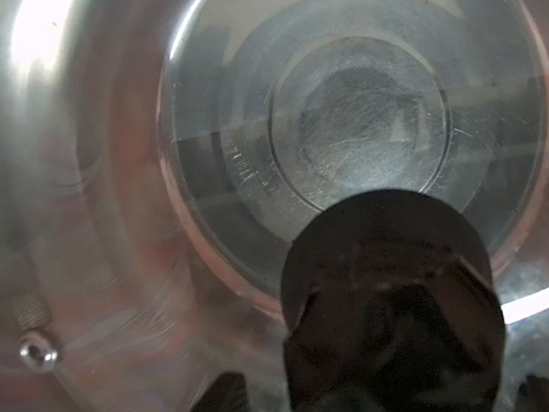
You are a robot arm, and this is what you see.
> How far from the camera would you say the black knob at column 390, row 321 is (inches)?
It's about 3.0 inches away.
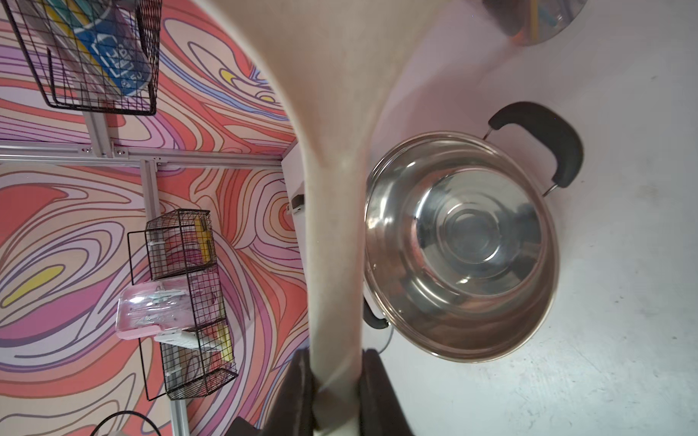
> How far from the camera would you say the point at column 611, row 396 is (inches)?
It's about 11.9 inches away.
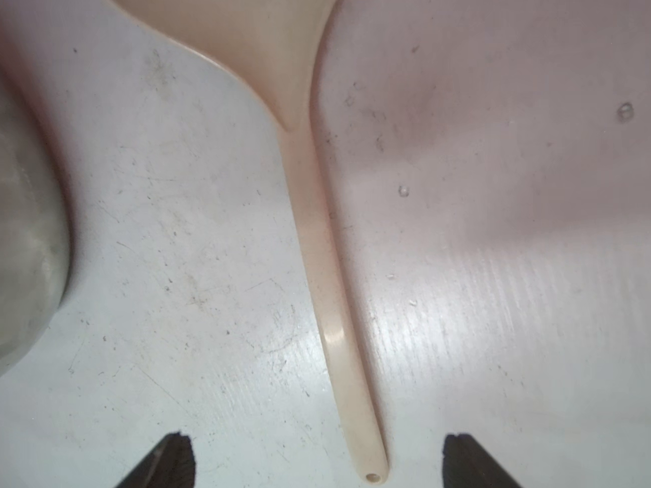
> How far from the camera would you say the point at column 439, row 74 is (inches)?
It's about 5.4 inches away.
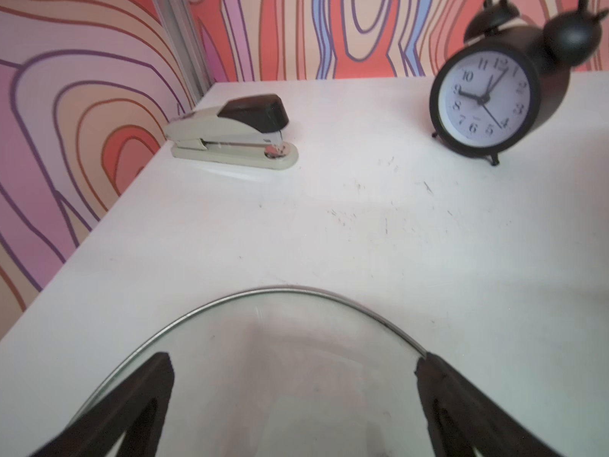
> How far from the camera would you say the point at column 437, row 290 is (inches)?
It's about 6.9 inches away.
